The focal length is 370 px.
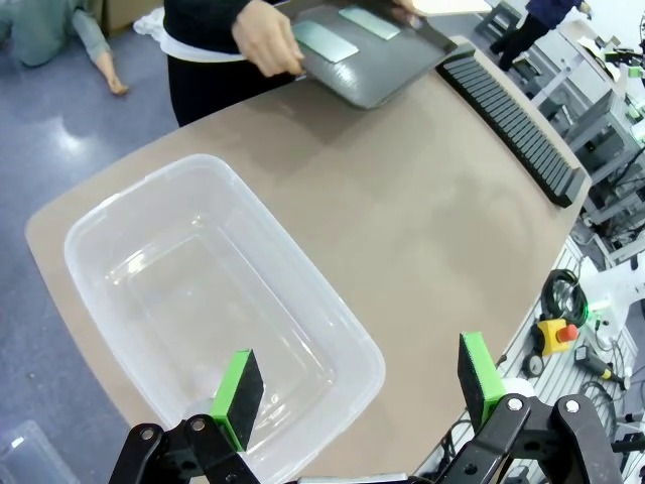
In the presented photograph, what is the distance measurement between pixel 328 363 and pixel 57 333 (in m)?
1.243

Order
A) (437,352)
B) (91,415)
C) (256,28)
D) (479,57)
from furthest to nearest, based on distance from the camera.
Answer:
1. (91,415)
2. (479,57)
3. (437,352)
4. (256,28)

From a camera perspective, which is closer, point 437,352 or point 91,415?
point 437,352

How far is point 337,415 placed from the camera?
1.198 feet

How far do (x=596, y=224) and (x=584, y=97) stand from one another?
176.6 cm

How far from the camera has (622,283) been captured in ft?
2.357

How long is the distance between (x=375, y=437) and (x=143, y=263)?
0.377m

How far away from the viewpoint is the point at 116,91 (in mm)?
1469

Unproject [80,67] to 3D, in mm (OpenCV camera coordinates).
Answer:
(-1320, -980, 1506)

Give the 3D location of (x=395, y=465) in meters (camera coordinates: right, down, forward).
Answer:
(0.099, 0.296, 0.430)

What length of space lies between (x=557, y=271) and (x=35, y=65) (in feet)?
8.352

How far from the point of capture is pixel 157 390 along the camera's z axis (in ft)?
1.238

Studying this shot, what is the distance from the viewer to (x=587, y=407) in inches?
3.49

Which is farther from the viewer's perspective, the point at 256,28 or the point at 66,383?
the point at 66,383

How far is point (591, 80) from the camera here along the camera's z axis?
278.1cm

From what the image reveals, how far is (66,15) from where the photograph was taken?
1328mm

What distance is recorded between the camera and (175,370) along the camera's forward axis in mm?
394

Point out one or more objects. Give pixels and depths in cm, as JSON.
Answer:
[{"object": "tray", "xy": [377, 81], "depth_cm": 58.3}, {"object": "rack", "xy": [509, 122], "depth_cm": 77.6}, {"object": "box", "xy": [180, 292], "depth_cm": 43.1}]
